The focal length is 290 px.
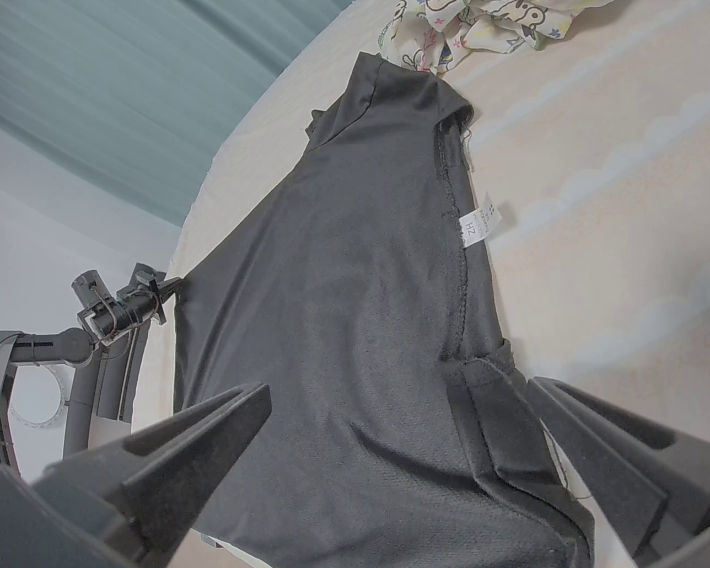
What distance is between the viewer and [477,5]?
0.155 m

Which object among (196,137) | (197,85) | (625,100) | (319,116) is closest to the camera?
(625,100)

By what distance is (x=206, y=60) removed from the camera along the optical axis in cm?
117.7

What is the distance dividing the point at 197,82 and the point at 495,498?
76.95 inches

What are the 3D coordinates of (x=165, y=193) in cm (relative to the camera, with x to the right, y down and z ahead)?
(-156.2, -67.8, 204.8)

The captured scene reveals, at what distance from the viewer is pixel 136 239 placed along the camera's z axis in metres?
2.089

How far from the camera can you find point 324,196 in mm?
288

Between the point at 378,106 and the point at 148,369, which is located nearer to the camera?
the point at 378,106

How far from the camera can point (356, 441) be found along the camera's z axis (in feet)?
0.545

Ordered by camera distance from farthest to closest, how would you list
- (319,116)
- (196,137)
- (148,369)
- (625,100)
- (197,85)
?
(196,137) → (197,85) → (148,369) → (319,116) → (625,100)

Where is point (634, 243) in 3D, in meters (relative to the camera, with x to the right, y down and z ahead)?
(0.124, -0.014, 0.091)

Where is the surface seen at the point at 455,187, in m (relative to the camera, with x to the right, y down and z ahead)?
(0.064, -0.061, 0.170)

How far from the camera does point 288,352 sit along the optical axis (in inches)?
9.75

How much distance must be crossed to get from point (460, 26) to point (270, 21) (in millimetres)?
1431

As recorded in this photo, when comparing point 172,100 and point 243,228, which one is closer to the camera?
point 243,228

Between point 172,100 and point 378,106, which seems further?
point 172,100

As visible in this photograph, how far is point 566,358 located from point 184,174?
2.414 meters

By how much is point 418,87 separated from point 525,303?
20.5 cm

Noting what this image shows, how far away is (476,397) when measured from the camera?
0.116 meters

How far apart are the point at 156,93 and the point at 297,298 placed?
191.6 centimetres

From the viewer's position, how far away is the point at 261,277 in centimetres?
34.0

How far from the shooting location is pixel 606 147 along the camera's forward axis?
0.348ft

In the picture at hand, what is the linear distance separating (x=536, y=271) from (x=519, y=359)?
0.044 metres
